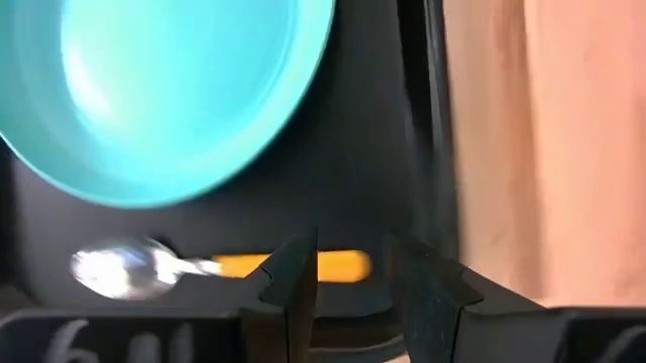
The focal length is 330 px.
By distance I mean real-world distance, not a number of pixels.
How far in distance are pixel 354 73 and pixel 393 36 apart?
0.103 ft

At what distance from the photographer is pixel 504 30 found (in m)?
0.19

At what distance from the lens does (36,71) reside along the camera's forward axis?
23.1cm

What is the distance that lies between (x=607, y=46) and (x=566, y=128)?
1.92 inches

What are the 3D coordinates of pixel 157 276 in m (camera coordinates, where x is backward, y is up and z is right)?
(-0.235, -0.067, -0.121)

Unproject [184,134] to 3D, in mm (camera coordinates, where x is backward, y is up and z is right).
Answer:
(-217, 33, -94)

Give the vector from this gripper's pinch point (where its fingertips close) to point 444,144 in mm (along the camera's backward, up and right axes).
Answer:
(-75, 42, 57)

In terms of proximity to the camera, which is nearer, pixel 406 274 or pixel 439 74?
pixel 406 274

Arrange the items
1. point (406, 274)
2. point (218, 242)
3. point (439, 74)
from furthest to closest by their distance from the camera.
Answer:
1. point (218, 242)
2. point (439, 74)
3. point (406, 274)

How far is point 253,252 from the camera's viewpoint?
0.726ft

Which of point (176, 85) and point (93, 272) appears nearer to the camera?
point (176, 85)

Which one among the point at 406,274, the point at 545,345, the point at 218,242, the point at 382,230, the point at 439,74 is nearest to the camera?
the point at 545,345

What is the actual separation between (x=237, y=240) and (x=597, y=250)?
0.22 metres

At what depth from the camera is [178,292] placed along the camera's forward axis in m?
0.23

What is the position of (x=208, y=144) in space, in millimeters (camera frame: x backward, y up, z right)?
(-211, 26, -75)

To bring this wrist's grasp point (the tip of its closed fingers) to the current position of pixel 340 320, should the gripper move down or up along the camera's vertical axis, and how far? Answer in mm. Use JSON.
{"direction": "down", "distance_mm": 68}

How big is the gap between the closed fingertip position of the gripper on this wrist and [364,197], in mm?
98

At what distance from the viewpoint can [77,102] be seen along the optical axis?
0.23 metres

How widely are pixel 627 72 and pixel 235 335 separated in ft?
0.79

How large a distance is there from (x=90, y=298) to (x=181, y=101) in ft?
0.55

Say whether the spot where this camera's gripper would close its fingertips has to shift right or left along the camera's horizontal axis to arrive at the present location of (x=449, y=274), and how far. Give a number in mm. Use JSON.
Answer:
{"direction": "right", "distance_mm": 17}

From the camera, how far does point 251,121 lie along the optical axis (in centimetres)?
20.3

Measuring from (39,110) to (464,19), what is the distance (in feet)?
0.95

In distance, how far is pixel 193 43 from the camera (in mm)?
218

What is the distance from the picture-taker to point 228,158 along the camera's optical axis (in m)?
0.20

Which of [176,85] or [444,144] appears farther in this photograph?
[176,85]

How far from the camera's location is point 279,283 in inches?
2.61
